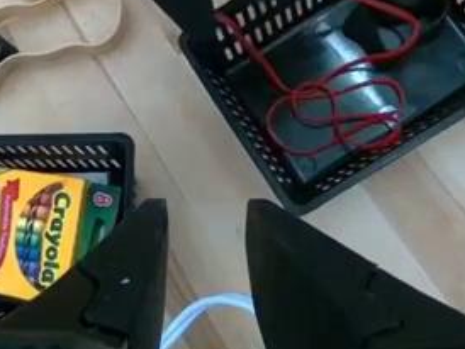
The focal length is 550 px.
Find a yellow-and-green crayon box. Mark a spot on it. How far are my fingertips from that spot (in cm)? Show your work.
Where the fingertips would meet: pixel (209, 220), depth ~ 10.9 cm
Yellow-and-green crayon box: pixel (16, 219), depth ~ 31.4 cm
Forward = object depth - fingertip depth = 31.4 - 10.9 = 20.5 cm
Right of the fingertips ~ -9.0 cm
Down from the fingertips ~ 3.5 cm
Distance = sqrt(forward**2 + right**2 + down**2) = sqrt(20.5**2 + (-9.0)**2 + 3.5**2) = 22.7 cm
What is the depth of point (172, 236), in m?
0.326
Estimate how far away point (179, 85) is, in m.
0.344
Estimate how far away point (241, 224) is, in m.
0.318
